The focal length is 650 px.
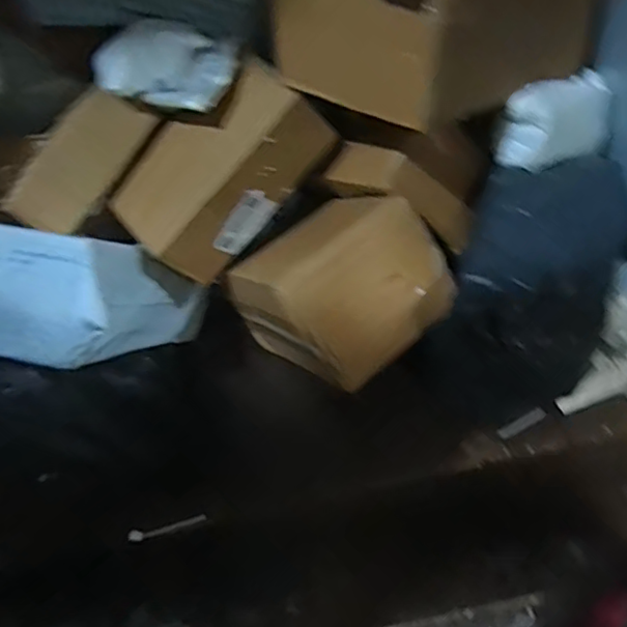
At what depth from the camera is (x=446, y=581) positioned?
1.709 ft

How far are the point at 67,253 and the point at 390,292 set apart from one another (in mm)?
307

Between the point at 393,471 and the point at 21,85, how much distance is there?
0.620m

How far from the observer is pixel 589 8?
0.651 metres

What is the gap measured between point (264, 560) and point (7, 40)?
609 mm

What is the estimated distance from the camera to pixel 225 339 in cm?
84.6

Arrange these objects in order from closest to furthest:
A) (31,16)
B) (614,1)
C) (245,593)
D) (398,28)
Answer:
(398,28), (245,593), (614,1), (31,16)

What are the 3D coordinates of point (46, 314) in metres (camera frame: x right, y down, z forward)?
(-0.247, 0.003, 0.646)

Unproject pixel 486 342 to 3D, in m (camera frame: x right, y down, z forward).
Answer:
(0.151, 0.026, 0.543)

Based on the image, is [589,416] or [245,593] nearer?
[245,593]

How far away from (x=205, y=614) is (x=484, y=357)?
0.334 m

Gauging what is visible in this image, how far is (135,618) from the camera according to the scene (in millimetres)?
587

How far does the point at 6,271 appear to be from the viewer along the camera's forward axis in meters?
0.658

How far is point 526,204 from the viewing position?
65.2 cm

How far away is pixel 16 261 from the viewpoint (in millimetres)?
653

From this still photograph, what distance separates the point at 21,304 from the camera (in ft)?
2.149

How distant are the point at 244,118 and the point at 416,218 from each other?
20.1 cm

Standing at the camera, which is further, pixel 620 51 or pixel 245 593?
pixel 620 51

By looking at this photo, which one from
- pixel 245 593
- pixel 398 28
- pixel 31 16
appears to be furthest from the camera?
pixel 31 16

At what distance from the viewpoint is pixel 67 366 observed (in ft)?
2.133

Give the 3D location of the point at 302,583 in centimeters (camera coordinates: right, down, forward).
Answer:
(-0.8, 24.3, 57.6)

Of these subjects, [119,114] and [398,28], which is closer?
[398,28]

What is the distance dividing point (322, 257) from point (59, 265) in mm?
245
